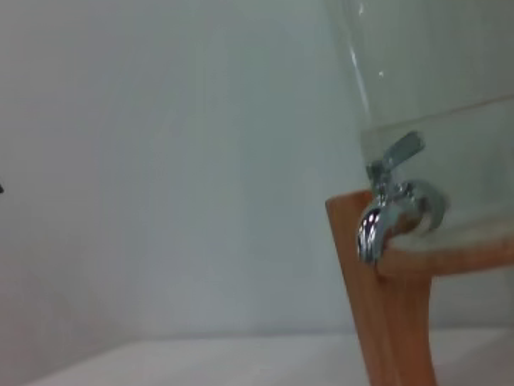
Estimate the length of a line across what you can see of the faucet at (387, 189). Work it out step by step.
True span ~ 4.6 cm
Endpoints: (372, 162), (410, 232)
Span in pixels = sqrt((410 - 372)**2 + (232 - 162)**2) = 80 px
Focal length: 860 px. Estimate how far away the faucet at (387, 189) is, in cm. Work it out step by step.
Depth = focal length * true span / span in pixels = 860 * 4.6 / 80 = 49.4 cm
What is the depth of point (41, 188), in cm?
106.8
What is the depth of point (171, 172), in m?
0.912
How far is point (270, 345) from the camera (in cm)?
82.5
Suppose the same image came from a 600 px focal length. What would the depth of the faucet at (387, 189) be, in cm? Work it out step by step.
Depth = focal length * true span / span in pixels = 600 * 4.6 / 80 = 34.5 cm
